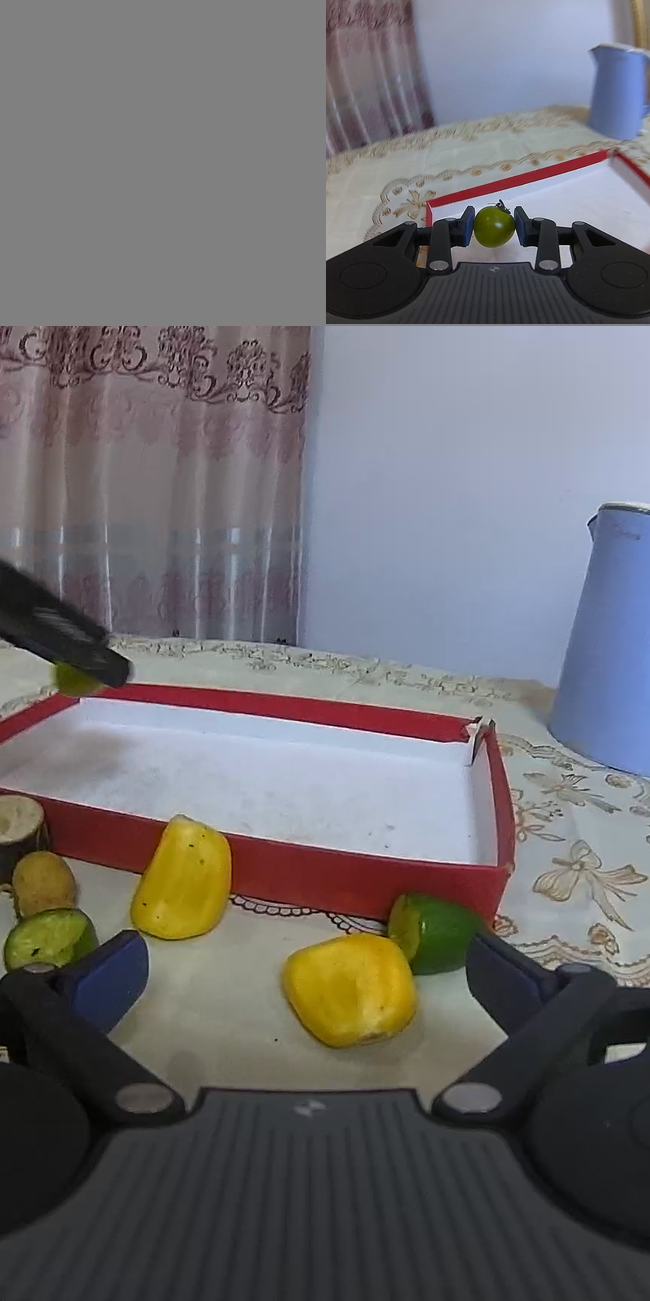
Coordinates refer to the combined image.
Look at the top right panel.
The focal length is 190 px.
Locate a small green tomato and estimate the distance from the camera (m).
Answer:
[494,227], 0.125 m

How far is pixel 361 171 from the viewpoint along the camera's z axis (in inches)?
15.05

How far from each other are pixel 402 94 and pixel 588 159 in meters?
1.08

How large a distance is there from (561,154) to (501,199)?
0.547 ft

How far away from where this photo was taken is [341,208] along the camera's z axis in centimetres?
27.9

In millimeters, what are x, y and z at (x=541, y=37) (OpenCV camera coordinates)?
(310, -742, 898)

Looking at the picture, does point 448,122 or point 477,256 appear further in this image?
point 448,122

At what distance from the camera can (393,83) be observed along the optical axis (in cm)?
91.5

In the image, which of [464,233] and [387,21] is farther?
[387,21]

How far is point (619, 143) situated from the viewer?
35.8cm

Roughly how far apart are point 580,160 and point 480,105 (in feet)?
3.25

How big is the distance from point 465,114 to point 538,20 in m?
0.78

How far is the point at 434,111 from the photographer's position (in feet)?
4.02

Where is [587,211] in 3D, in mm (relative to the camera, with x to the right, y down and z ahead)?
(135, 67, 221)

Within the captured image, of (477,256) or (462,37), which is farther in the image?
(462,37)

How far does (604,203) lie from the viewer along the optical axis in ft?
0.75

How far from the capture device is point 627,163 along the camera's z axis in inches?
9.84

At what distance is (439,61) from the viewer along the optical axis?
1.03m
